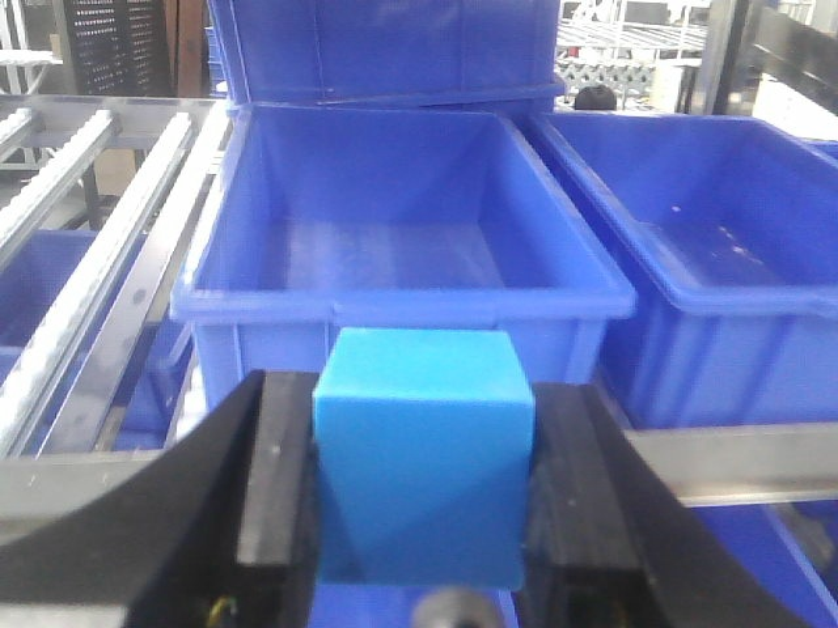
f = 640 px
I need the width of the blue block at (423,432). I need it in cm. about 3.3 cm
